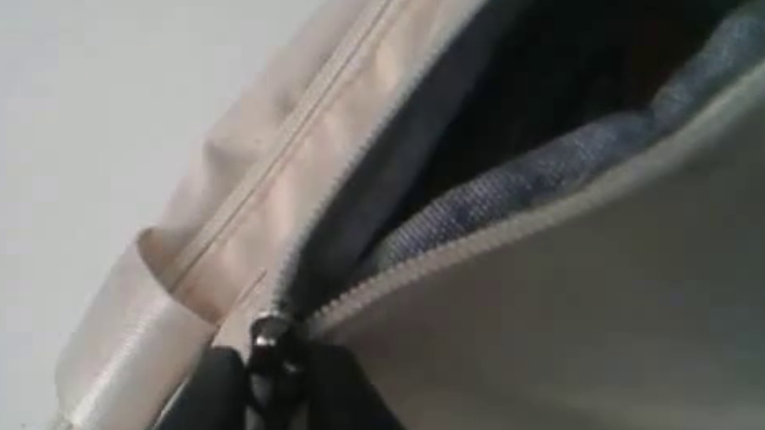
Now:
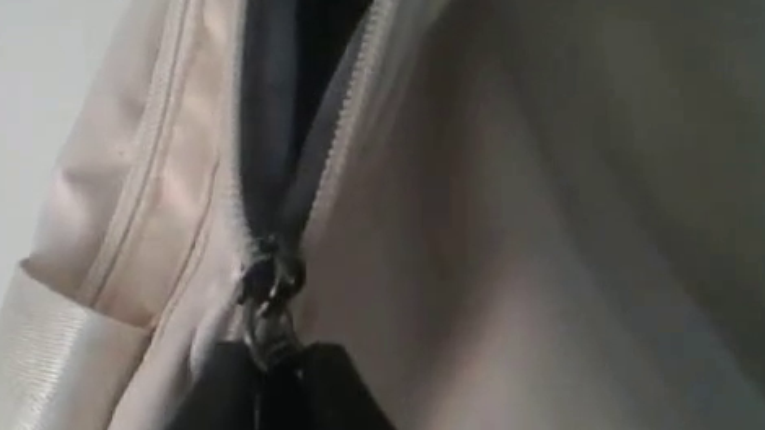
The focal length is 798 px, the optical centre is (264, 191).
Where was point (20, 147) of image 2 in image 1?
[171, 164]
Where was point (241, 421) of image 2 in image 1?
on the gripper
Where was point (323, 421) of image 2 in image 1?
on the gripper
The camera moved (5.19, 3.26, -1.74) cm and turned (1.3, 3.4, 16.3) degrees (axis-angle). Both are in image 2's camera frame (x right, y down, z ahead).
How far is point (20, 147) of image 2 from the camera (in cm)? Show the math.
Match in image 1: (171, 164)
Lens distortion: small
With the camera's turn undone = (171, 164) rotated by (-1.3, -3.4, -16.3) degrees = (122, 216)
Shift in x = 122 - 20 = 102 px
Pixels from centre = 122 - 264 = -142 px
Depth = (focal length · move right - pixels from centre · move ahead) / shift = (798 · 5.19 - (-142) · (-1.74)) / 102 = (4141.62 - 247.08) / 102 = 3894.54 / 102 = 38.2 cm
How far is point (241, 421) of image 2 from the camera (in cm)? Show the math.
Match in image 1: it moves with the camera, so can't triangulate
Estimated depth ≈ 9.3 cm
